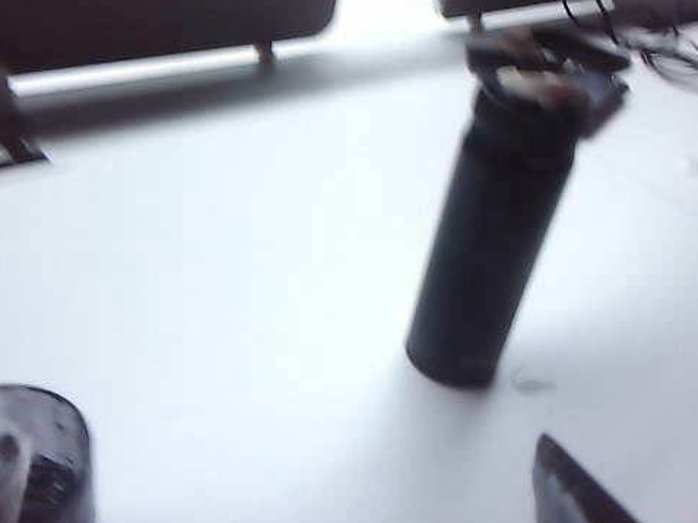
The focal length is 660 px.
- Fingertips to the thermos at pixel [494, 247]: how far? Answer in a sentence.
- The separation between the fingertips and the thermos at pixel [494, 247] measures 30.4cm.
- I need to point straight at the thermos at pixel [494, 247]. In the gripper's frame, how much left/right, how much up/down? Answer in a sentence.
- It's 9.8cm to the right and 13.2cm down in the gripper's frame.
